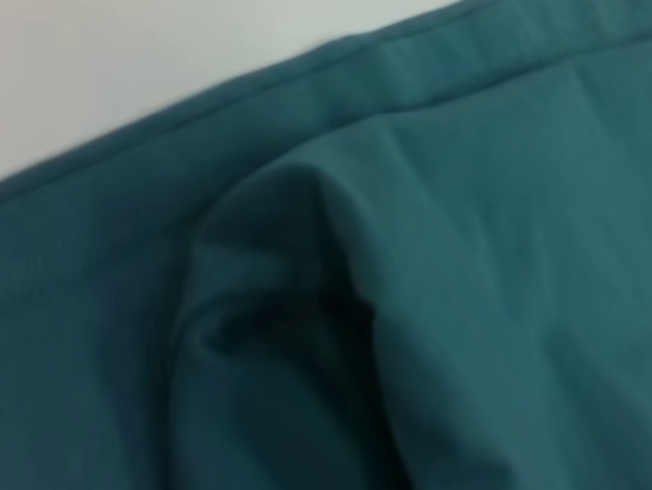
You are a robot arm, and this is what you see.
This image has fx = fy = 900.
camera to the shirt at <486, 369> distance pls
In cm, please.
21.3
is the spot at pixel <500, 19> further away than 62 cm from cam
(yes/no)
no
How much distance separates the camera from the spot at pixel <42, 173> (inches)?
8.0
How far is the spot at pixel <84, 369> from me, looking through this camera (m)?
0.189
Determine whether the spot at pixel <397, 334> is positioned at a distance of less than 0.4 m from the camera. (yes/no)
yes
